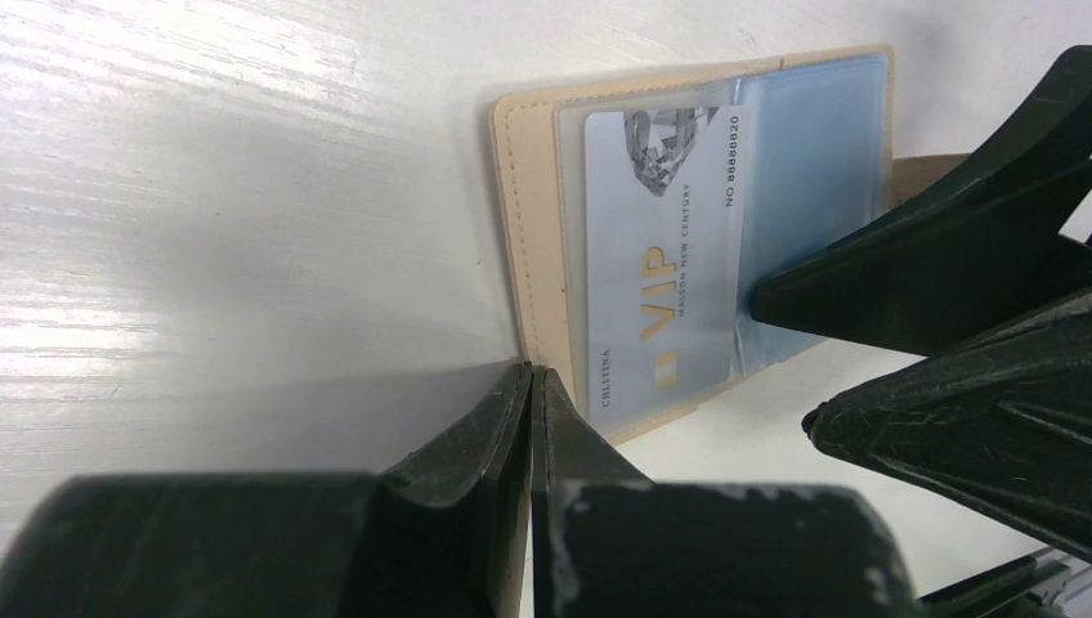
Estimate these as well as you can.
Query: What's the distance from my viewpoint to the pale credit card at (665,155) in cm? Roughly is fine.
Result: 16
Query: How long is it, the pale credit card at (665,155) in cm? Roughly is fine.
Result: 9
